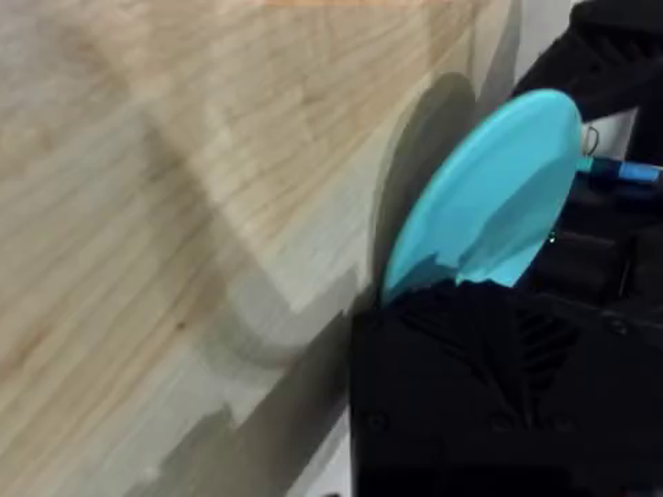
far object the table at (x=108, y=207) vs the turquoise plate at (x=488, y=200)	the turquoise plate
depth at the spot at (x=44, y=407)	7.6 centimetres
distance camera to the spot at (x=513, y=200)	19.5 centimetres
farther-by the spot at (x=645, y=178) vs the spot at (x=363, y=274)	190.7 centimetres
